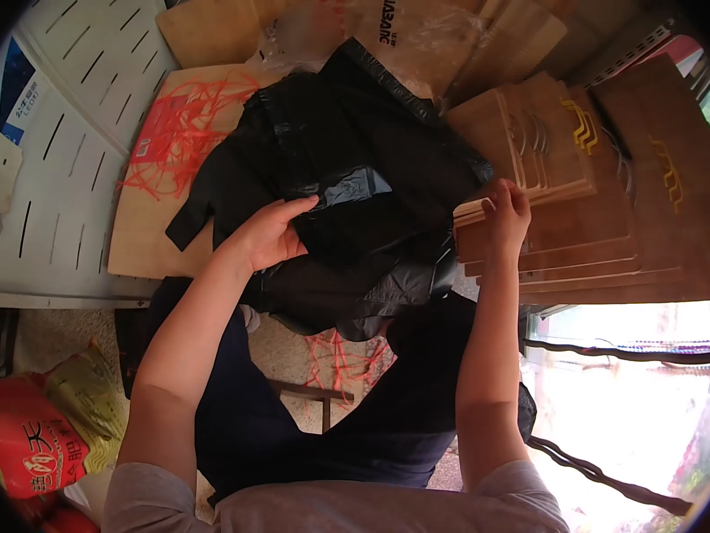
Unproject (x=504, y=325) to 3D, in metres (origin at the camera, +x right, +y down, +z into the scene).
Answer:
(0.197, 0.077, 0.316)

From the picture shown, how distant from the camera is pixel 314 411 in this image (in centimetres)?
77.7

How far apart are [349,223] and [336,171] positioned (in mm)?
78

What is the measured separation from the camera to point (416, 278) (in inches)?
15.20

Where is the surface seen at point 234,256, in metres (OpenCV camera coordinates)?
(-0.136, -0.012, 0.289)

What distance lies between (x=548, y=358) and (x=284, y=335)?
87.6cm

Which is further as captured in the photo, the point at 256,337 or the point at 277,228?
the point at 256,337

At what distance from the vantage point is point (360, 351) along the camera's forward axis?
2.722 ft

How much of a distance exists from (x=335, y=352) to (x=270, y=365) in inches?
8.18

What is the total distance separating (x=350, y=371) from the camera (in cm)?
81.5

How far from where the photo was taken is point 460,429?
310 mm

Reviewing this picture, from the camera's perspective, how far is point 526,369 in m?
0.56

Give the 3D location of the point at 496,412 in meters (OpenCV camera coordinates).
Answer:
(0.184, 0.190, 0.282)

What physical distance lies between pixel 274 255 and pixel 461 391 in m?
0.32

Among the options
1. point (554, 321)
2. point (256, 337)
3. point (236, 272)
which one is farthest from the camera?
point (554, 321)

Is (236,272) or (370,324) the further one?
(370,324)

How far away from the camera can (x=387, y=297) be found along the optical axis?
37.5cm

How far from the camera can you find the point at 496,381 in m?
0.30

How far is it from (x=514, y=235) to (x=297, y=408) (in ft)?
2.56

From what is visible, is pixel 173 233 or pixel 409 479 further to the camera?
pixel 173 233

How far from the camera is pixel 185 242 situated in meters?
0.40

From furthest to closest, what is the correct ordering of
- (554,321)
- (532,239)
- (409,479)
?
(554,321), (532,239), (409,479)

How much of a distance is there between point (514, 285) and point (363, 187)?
250mm
